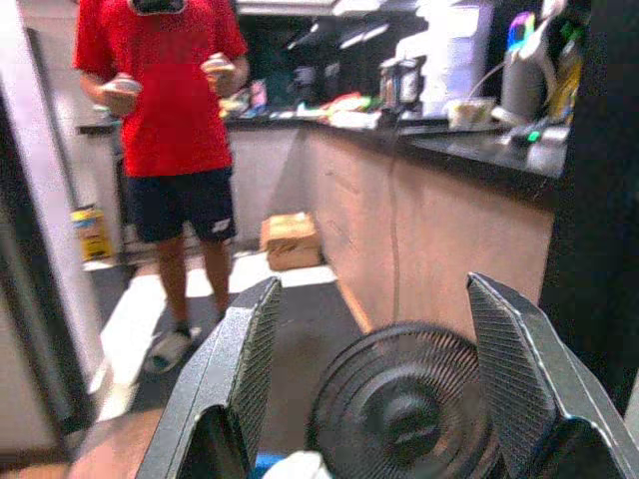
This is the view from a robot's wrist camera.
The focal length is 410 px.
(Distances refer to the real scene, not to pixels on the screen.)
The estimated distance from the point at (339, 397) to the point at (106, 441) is 88 centimetres.
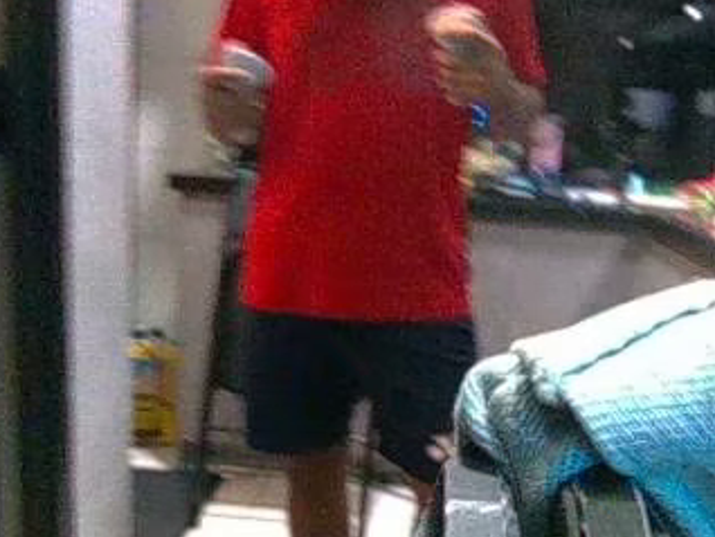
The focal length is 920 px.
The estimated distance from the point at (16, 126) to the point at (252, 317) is 47 centimetres.
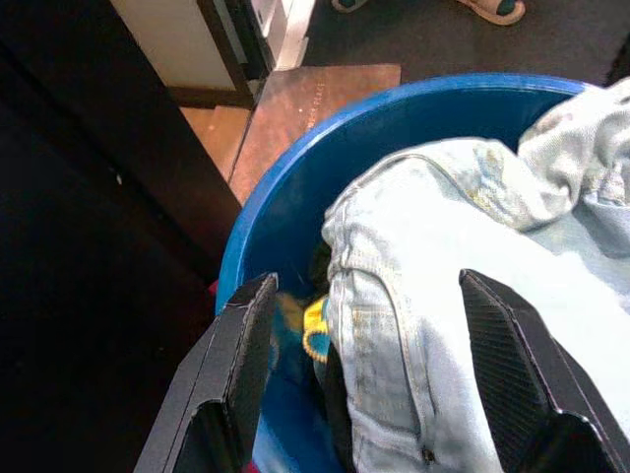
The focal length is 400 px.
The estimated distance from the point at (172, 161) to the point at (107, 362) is 17 centimetres.
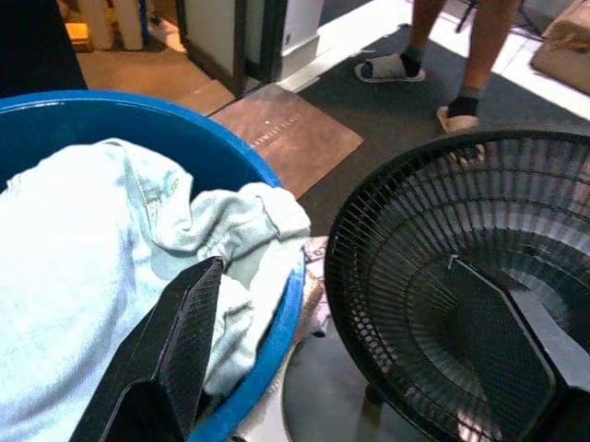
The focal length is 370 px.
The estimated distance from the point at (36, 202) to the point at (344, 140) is 88 centimetres.
